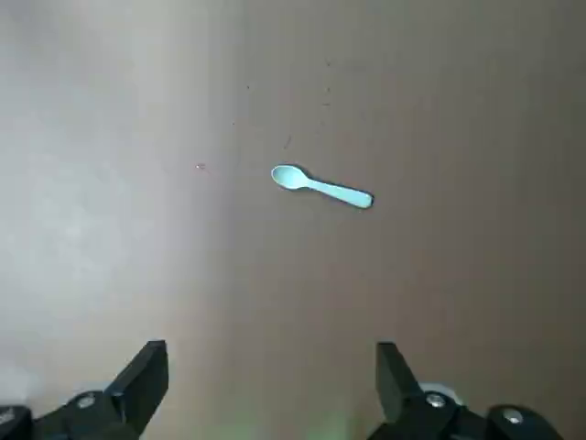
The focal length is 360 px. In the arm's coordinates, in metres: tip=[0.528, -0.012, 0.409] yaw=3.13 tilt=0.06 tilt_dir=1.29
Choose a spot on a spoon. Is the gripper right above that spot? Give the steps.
Spoon: at (287, 176)
Where the gripper would land: (293, 211)
Gap right in the picture ~ -0.008 m
Gap up in the picture ~ 0.055 m
Picture right, in the arm's axes = (cos(yaw), sin(yaw)) = (cos(3.13), sin(3.13)) = (-1.000, 0.012)
Picture up, in the arm's axes = (-sin(yaw), cos(yaw)) = (-0.012, -1.000)
Move = gap right * picture right + gap up * picture up = -0.008 * (-1.000, 0.012) + 0.055 * (-0.012, -1.000) = (0.007, -0.055) m
Target = tip + move = (0.528, -0.012) + (0.007, -0.055) = (0.535, -0.067) m
Length of the move = sqrt(0.007**2 + (-0.055)**2) = 0.055 m
Lined up (within 0.02 m)? 0.055 >= 0.02, so no
